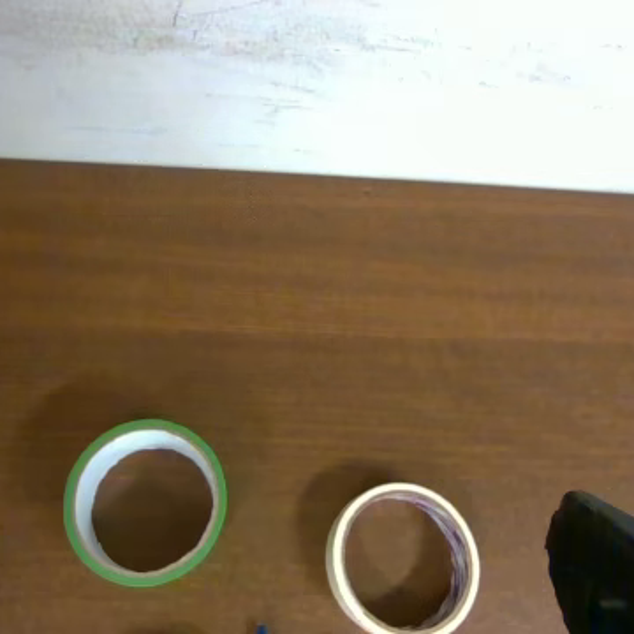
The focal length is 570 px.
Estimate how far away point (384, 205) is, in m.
0.48
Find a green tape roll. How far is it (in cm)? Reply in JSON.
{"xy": [147, 434], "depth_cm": 33.4}
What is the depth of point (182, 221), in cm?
45.5
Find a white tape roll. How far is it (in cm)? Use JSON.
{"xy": [469, 552], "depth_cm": 34.7}
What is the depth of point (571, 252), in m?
0.48
